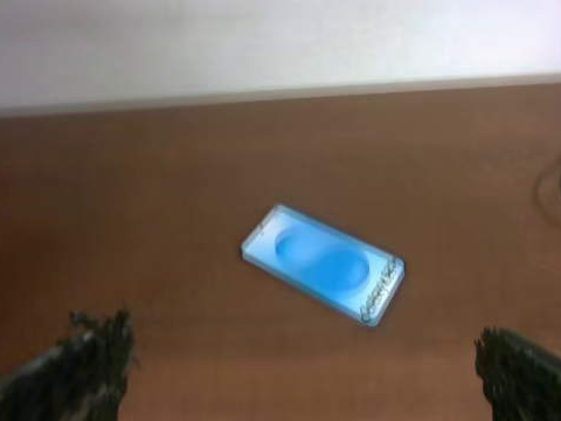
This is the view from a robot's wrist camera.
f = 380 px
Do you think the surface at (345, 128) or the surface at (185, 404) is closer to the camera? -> surface at (185, 404)
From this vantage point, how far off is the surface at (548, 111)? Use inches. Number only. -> 20.2
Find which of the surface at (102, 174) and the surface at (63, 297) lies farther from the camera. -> surface at (102, 174)
